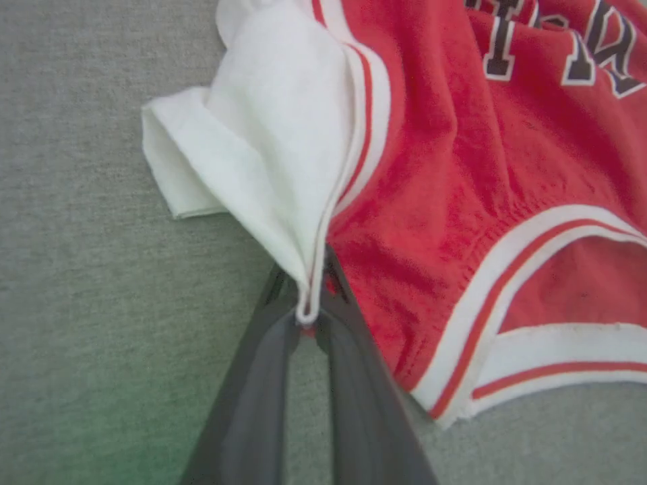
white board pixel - no white board visible
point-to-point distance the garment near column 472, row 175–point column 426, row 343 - 66 mm
